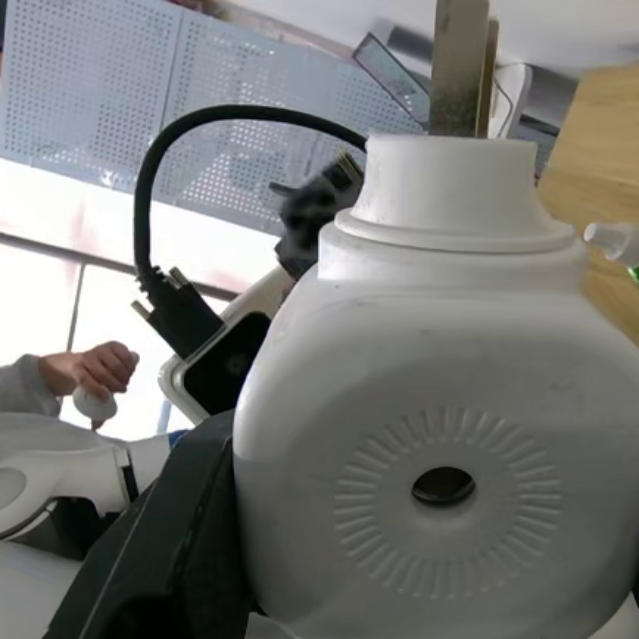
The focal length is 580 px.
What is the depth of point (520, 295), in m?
0.07
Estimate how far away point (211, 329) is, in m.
0.24
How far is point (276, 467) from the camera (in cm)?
7.0
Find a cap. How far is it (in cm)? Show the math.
Position in the image: (625, 243)
Edge pixels: (618, 224), (618, 261)
Size in the image = 261 - 224 = 37 px
Physical size ≈ 2.4 cm
Depth = focal length * physical size / size in the image = 580 * 2.4 / 37 = 37.6 cm
